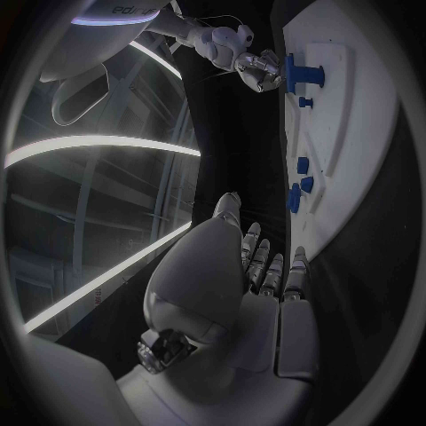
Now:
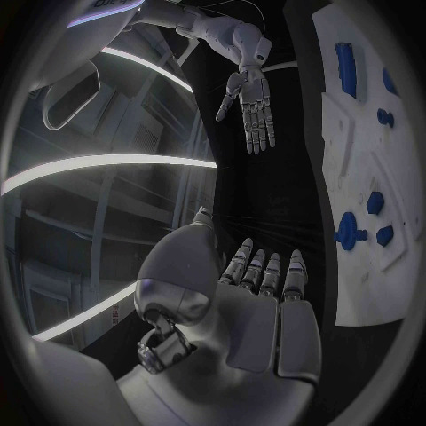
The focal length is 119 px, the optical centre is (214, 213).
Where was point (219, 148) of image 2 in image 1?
[204, 137]
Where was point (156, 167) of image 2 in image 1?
[141, 151]
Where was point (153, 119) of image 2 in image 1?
[140, 103]
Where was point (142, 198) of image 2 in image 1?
[125, 182]
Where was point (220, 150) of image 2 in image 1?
[205, 139]
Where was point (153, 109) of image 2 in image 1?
[141, 93]
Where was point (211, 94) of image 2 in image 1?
[200, 84]
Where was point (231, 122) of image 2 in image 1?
[217, 114]
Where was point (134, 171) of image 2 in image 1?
[118, 154]
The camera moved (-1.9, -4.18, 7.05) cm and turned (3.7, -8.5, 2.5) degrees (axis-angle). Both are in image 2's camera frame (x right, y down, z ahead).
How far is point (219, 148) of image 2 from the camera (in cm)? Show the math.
In image 1: (204, 137)
Lens distortion: too large to triangulate
Depth: about 159.9 cm
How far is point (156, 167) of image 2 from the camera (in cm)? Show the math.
In image 1: (141, 151)
Lens distortion: too large to triangulate
Depth: about 207.0 cm
